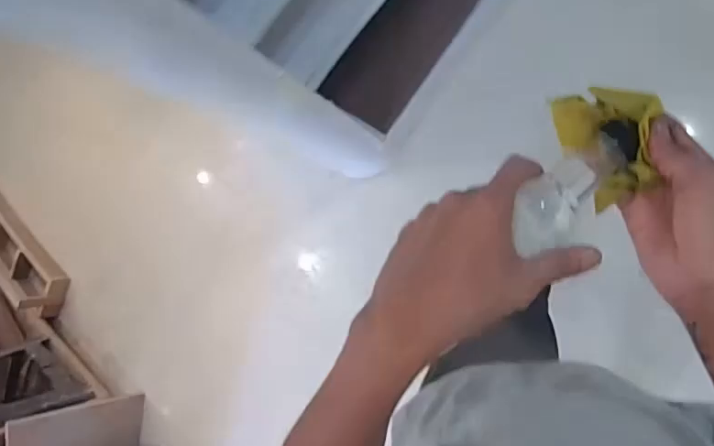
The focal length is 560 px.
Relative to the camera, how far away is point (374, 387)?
1.057ft

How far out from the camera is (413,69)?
1.33m

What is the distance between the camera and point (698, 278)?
310 mm

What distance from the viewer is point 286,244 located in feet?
5.01

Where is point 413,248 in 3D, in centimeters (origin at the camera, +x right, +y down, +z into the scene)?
(3.5, 1.6, 35.1)

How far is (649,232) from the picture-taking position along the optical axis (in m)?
0.36

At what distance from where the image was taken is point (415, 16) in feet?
4.03

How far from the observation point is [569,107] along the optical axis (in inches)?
14.88

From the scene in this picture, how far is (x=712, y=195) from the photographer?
1.035 feet

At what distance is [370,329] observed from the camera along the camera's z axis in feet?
1.09

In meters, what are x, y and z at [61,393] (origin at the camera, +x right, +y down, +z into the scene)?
(-1.035, 0.468, 1.648)
